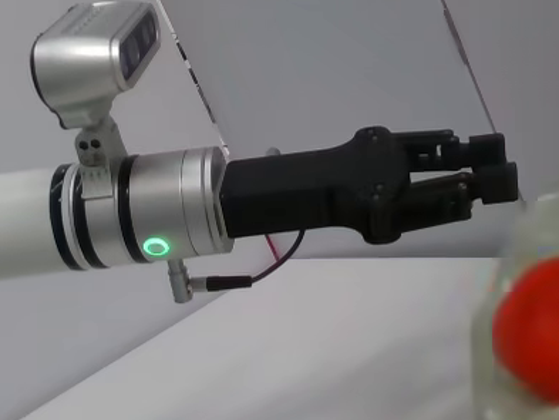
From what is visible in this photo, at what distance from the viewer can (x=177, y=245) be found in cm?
46.8

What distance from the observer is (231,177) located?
1.535 feet

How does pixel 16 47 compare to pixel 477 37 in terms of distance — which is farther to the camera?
pixel 16 47

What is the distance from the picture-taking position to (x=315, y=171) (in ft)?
1.499

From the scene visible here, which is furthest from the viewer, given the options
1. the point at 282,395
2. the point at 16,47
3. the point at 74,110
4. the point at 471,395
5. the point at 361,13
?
the point at 16,47

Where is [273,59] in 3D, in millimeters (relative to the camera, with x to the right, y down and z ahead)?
(-6, -153, 869)

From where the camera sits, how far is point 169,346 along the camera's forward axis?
2.922 ft

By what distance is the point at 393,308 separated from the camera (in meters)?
0.717

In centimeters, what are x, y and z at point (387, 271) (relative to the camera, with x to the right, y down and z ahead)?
(10.3, 5.8, 81.9)

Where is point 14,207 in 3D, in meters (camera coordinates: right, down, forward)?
(-0.141, -0.002, 0.469)

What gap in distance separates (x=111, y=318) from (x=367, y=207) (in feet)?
1.808

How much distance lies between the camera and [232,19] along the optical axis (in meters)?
0.893

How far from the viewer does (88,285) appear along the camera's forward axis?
0.918 m

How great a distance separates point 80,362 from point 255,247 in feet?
0.786

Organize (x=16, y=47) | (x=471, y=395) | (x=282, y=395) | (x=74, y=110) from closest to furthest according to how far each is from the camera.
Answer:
(x=74, y=110), (x=471, y=395), (x=282, y=395), (x=16, y=47)

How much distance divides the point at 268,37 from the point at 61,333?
0.368 meters

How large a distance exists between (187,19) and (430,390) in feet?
1.836

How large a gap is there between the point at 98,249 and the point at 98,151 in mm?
54

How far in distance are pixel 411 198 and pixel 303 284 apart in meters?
0.463

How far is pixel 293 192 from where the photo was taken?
453 millimetres

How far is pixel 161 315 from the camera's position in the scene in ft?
3.154

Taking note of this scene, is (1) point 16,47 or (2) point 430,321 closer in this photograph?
(2) point 430,321

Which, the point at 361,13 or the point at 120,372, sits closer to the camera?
the point at 361,13
